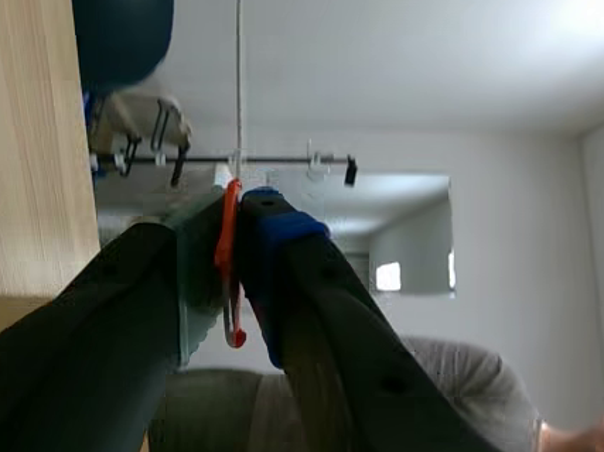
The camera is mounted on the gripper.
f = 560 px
Say whether the spot at pixel 205,48 is located less than 320 centimetres from the camera that shot this.
yep
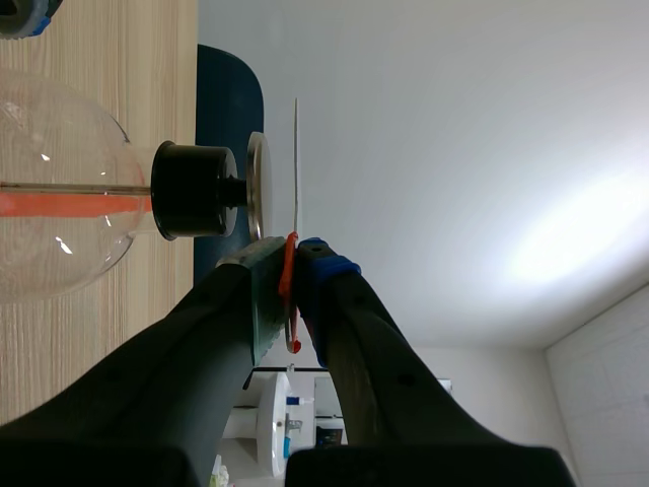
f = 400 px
Say whether the spot at pixel 572,60 is located less than 37 centimetres from the camera that shot this.
nope
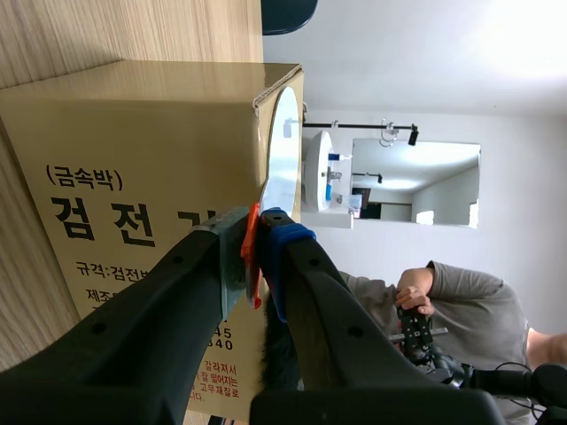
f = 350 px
Say whether the spot at pixel 89,374 is located less than 12 centimetres from the camera that shot this.
yep
